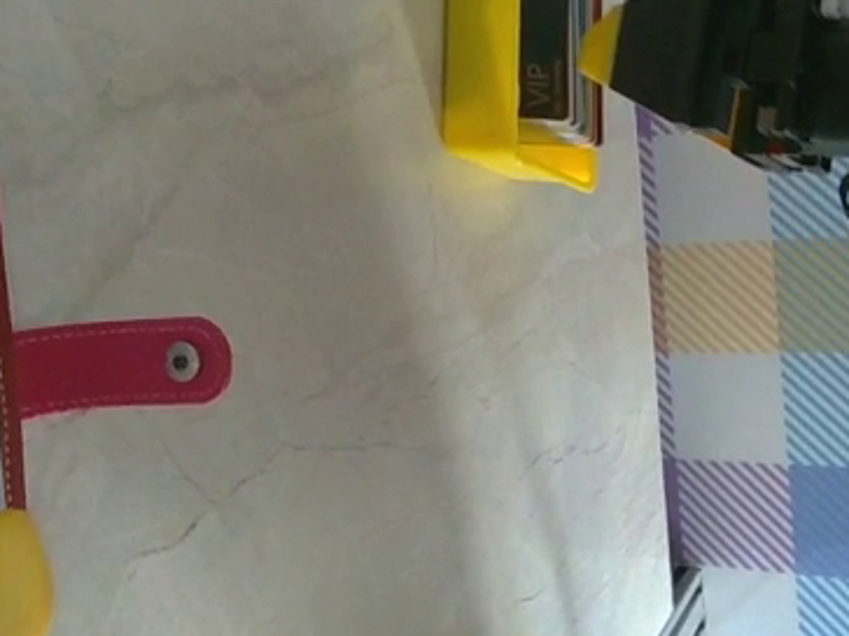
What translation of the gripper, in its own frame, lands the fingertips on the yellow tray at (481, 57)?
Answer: Left by 0.3 in / down by 1.6 in / forward by 12.6 in.
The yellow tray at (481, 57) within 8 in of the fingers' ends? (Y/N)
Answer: N.
